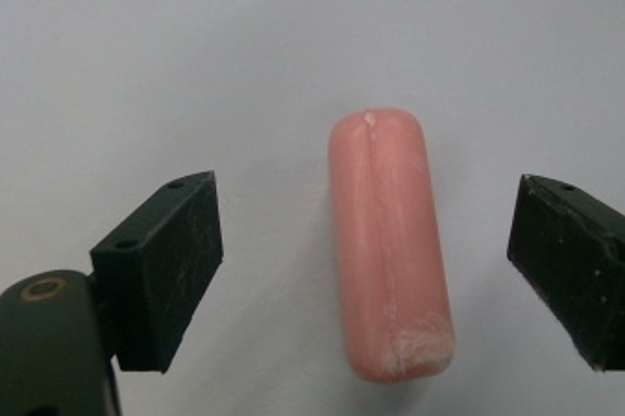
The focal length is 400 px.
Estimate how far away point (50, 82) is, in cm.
18.0
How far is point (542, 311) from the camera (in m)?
0.156
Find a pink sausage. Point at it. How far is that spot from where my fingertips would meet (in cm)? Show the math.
Where the fingertips would meet: at (358, 189), depth ≈ 10.8 cm
Pink sausage: at (389, 250), depth ≈ 10.8 cm
Ahead = object depth - fingertip depth = 10.8 - 10.8 = 0.0 cm
Right of the fingertips ≈ 0.8 cm
Down from the fingertips ≈ 1.6 cm
Distance = √(ahead² + right² + down²) = √(0.0² + 0.8² + 1.6²) = 1.8 cm
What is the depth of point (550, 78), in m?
0.180
